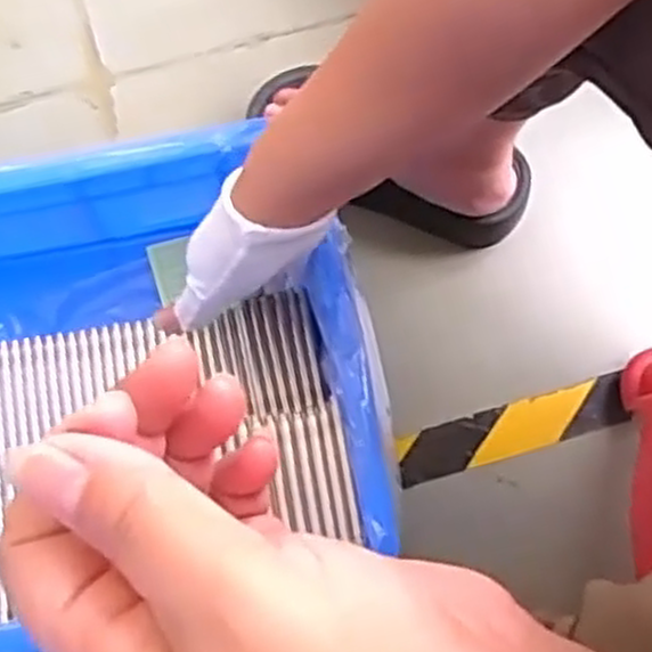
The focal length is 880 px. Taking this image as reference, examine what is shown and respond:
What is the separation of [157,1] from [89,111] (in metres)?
0.123

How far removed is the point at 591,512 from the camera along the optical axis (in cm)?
71.3

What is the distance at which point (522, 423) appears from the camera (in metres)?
0.739

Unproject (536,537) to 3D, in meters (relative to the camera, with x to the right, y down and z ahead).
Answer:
(0.168, 0.170, 0.706)

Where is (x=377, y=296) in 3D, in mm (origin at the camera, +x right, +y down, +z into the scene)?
(45, -25, 762)

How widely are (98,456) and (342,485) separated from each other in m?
0.356

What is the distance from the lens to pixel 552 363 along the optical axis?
0.747 m

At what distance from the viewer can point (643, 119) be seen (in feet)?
1.579

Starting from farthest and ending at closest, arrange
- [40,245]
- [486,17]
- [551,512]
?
[551,512], [40,245], [486,17]

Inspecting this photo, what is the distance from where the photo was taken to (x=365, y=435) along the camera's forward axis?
20.65 inches

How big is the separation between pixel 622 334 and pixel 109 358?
420mm

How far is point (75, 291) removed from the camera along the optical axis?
2.135ft

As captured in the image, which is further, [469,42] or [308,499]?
[308,499]

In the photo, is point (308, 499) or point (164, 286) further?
point (164, 286)

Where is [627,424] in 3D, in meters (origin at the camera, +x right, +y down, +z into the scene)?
(0.250, 0.082, 0.734)

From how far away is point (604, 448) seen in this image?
73.1cm

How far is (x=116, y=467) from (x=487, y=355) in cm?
59.5

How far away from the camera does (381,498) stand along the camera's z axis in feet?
1.676

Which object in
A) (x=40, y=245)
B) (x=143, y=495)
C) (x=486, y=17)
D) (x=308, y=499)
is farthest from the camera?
(x=40, y=245)

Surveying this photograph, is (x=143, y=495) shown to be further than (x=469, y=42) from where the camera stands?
No

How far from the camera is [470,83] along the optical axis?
396mm

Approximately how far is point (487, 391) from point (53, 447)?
1.949ft

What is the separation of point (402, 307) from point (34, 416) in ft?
1.052
